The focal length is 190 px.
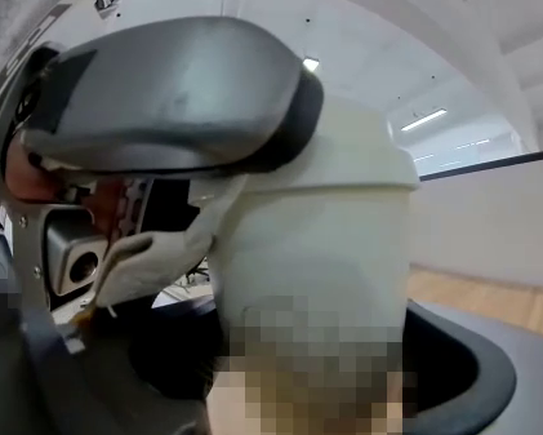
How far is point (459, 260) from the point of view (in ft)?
1.051

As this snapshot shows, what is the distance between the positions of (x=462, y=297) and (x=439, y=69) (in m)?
4.934

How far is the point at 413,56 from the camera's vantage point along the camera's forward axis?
7.656ft

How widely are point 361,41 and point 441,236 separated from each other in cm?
372.7

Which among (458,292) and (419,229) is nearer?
(458,292)

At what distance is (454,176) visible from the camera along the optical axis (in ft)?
1.036

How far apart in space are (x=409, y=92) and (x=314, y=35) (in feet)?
9.430

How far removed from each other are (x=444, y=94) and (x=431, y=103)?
19.24 inches

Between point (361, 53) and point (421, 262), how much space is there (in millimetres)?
3916

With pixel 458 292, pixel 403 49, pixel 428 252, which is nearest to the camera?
pixel 458 292

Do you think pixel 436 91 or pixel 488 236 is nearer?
pixel 488 236

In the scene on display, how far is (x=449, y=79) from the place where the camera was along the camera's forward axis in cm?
257.0

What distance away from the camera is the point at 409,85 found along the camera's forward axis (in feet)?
10.405

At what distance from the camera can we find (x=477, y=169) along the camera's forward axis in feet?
0.851

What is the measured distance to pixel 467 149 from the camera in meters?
3.292

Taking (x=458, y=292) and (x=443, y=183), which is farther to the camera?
(x=443, y=183)

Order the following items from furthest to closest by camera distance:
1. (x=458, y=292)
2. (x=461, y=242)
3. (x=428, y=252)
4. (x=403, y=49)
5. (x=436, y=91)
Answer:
1. (x=436, y=91)
2. (x=403, y=49)
3. (x=428, y=252)
4. (x=461, y=242)
5. (x=458, y=292)

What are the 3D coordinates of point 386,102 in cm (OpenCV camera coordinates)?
(284.3, -301.1, 396.6)

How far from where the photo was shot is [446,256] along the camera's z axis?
1.166 feet

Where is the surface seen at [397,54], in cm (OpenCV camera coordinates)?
(216.7, -304.8, 241.5)

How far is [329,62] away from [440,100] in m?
3.303

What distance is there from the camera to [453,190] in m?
0.325

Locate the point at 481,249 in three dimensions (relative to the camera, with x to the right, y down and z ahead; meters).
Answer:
(0.443, 0.078, 0.266)
